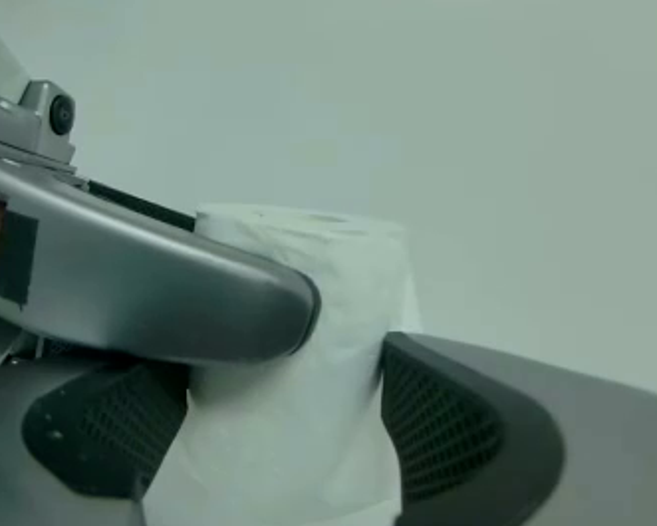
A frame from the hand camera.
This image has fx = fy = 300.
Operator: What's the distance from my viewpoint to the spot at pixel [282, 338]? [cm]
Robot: 7.7
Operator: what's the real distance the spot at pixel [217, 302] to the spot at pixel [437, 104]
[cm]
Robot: 47.4
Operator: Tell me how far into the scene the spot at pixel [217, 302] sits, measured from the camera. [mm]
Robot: 66
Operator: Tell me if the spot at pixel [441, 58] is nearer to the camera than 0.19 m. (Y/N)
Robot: N.
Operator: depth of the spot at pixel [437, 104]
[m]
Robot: 0.417
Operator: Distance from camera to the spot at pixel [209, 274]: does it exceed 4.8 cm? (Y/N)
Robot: Y.
